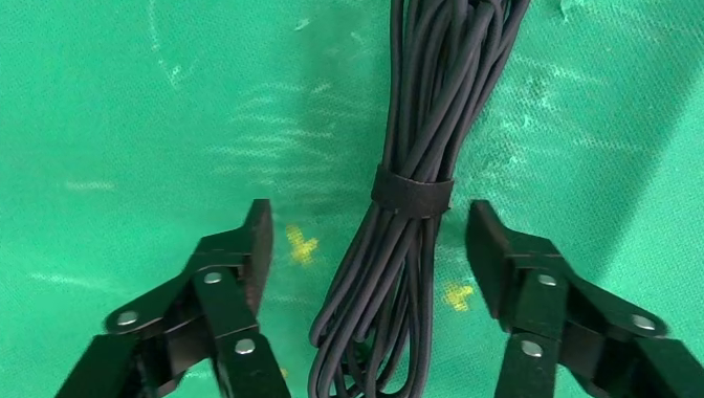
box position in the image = No box in this image
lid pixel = Not visible
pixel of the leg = Not in view
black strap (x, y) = [412, 195]
